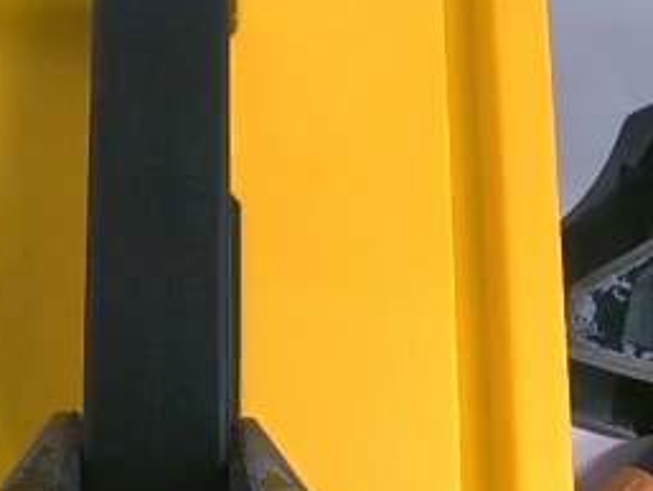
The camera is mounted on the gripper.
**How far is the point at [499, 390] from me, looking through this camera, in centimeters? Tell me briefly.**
From the lens, the point at [499, 390] is about 17.6 cm away.

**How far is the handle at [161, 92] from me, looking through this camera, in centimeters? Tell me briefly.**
From the lens, the handle at [161, 92] is about 13.1 cm away.

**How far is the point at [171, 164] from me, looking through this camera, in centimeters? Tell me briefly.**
From the lens, the point at [171, 164] is about 12.9 cm away.

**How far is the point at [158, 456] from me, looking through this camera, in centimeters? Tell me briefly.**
From the lens, the point at [158, 456] is about 11.9 cm away.

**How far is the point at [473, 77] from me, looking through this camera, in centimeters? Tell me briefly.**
From the lens, the point at [473, 77] is about 19.1 cm away.

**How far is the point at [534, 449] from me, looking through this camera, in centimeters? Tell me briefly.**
From the lens, the point at [534, 449] is about 17.4 cm away.

